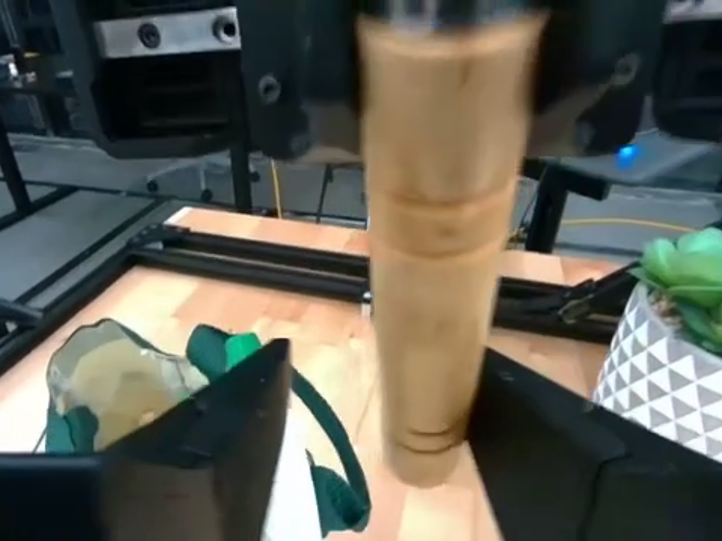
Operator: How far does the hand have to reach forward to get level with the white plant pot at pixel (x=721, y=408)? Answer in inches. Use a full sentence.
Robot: The gripper's remaining advance to be level with the white plant pot at pixel (x=721, y=408) is 6.0 inches.
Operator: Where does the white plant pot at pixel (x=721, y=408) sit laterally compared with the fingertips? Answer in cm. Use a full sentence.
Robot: Compared with the fingertips, the white plant pot at pixel (x=721, y=408) sits off to the side by 22.9 centimeters to the right.
